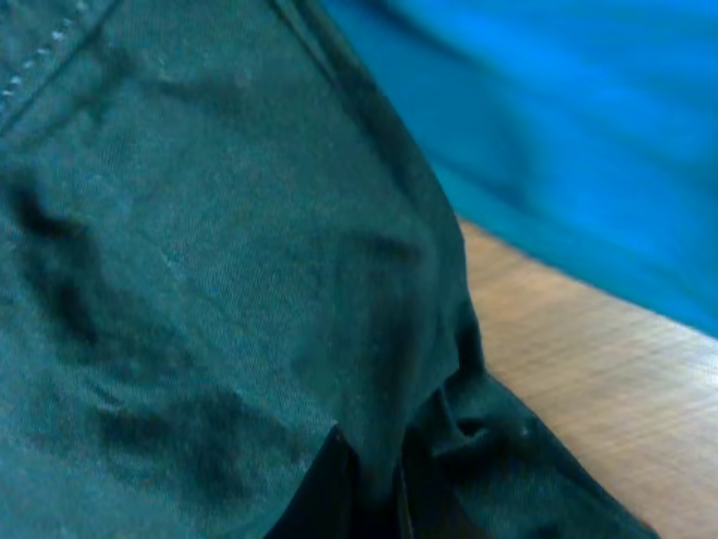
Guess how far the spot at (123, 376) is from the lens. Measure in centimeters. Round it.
12 centimeters
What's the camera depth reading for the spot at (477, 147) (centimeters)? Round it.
9 centimeters
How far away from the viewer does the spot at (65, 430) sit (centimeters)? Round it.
13 centimeters
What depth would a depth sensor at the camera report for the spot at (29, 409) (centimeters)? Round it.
13 centimeters
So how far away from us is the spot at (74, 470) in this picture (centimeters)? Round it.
13 centimeters
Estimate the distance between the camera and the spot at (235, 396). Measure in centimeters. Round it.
12 centimeters
